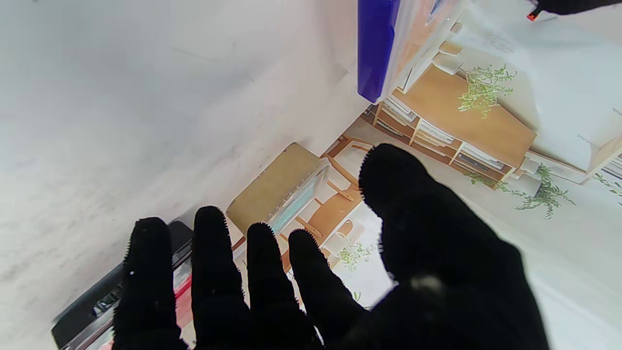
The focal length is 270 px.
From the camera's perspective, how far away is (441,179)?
0.67m

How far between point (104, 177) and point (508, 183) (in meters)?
0.79

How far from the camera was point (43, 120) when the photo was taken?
0.377 feet

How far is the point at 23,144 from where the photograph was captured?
114 millimetres

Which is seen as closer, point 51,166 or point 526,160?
point 51,166

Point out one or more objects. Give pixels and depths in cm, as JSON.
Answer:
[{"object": "tan container", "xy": [279, 187], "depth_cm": 35.4}]

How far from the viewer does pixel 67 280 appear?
0.635 ft

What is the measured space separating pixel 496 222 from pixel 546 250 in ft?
0.35

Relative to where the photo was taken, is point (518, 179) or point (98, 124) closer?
point (98, 124)

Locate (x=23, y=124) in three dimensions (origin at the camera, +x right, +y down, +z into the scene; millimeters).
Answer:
(-117, -23, 110)

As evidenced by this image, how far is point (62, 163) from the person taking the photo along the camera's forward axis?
0.440 feet

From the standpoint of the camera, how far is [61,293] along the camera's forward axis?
7.73 inches

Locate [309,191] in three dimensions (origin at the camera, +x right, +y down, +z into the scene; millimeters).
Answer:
(11, 19, 409)

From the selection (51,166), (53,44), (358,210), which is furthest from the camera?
(358,210)

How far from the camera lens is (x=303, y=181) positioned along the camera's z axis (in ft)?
1.18

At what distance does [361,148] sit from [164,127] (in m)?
0.61

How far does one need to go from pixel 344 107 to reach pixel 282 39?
28.7 centimetres

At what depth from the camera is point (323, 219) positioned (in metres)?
0.59
